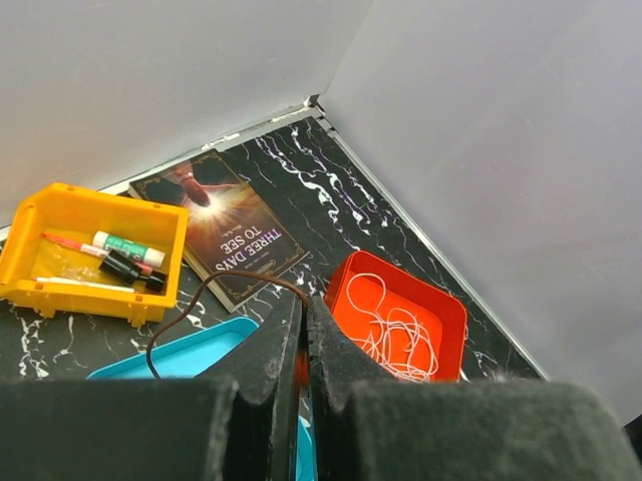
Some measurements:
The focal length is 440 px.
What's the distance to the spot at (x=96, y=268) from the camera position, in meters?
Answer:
Approximately 0.483 m.
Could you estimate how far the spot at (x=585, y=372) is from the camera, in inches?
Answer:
Approximately 26.4 in.
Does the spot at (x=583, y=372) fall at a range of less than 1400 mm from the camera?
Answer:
Yes.
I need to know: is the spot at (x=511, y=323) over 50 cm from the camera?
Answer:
Yes.
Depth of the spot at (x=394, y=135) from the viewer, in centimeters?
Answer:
Approximately 72.9 cm.
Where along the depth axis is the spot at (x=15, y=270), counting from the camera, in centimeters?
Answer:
Approximately 42.0 cm.
